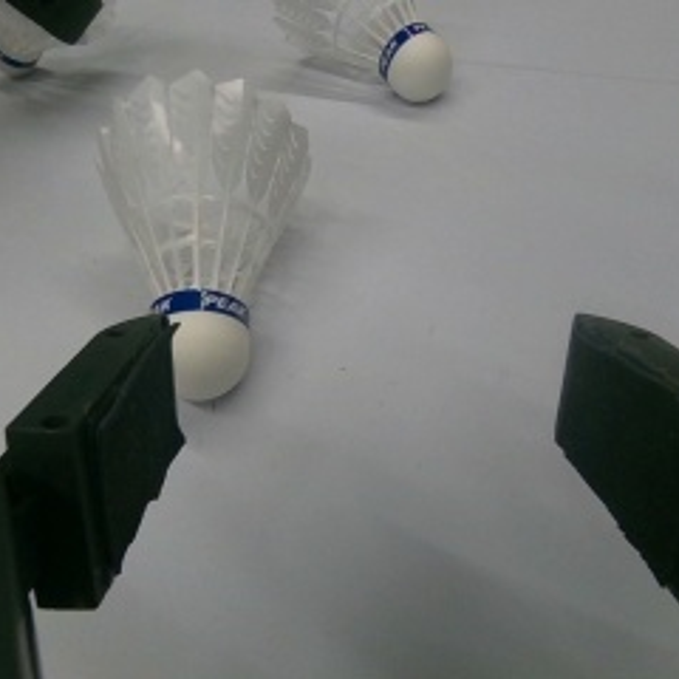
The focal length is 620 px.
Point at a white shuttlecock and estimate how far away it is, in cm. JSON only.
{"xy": [205, 159], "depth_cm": 15.8}
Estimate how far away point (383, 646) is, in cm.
11.6
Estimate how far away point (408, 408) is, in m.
0.15
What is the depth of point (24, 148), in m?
0.27
